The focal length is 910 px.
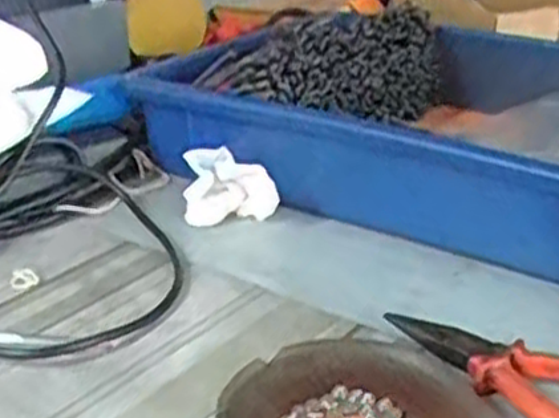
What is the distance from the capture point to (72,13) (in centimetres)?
75.6

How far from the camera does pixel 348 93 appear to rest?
69.9cm

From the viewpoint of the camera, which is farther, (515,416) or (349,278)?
(349,278)

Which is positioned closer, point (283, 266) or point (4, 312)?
point (4, 312)

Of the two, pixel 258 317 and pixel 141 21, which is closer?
pixel 258 317

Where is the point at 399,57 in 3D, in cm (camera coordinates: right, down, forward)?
(9.8, -12.4, 75.1)

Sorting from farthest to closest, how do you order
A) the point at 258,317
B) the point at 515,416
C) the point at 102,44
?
the point at 102,44, the point at 258,317, the point at 515,416

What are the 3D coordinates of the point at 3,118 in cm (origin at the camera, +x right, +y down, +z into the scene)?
(-18.4, -6.0, 62.5)

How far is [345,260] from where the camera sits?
1.877 feet

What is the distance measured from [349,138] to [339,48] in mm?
124

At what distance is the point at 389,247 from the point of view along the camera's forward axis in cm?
58.9

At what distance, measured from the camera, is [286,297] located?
1.716 ft

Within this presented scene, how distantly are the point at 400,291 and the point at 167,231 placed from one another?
0.16 meters

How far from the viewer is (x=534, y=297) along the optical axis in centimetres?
52.0

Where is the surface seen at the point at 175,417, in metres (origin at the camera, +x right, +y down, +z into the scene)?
(-0.048, 0.097, 0.424)

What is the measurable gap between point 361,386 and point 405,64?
0.40 meters

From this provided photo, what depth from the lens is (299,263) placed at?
22.32 inches

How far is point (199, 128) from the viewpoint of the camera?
2.132ft

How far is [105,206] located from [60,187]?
3.5 cm

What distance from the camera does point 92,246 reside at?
0.59 metres

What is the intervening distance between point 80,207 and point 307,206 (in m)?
0.15

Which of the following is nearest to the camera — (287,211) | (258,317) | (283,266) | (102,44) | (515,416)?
(515,416)

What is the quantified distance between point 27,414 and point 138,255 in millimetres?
163
